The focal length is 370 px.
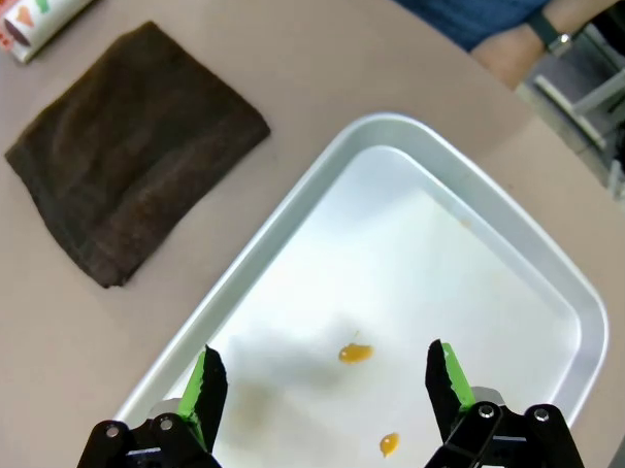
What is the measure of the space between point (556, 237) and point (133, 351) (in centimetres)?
35.3

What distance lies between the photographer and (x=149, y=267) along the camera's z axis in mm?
238

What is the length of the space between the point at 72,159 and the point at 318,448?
26.9 cm

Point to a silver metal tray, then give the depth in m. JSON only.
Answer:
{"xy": [445, 258], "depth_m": 0.268}

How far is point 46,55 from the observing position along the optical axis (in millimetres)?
259

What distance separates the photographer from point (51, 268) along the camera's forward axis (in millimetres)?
227

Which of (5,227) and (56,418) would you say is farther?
(5,227)

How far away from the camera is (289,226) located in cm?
24.3

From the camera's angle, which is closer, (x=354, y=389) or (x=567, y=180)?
(x=354, y=389)

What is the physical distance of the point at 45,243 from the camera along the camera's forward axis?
23.0cm

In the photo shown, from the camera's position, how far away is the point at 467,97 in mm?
303

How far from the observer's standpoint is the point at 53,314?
0.726ft

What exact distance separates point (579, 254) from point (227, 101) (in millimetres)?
332

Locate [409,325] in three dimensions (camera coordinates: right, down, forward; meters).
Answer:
(0.069, 0.064, 0.255)

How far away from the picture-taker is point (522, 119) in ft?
1.02

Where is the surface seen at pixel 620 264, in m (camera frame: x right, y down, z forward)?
(0.321, 0.029, 0.297)

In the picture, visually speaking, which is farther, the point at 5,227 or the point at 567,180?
the point at 567,180

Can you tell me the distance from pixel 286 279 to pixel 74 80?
0.24 m
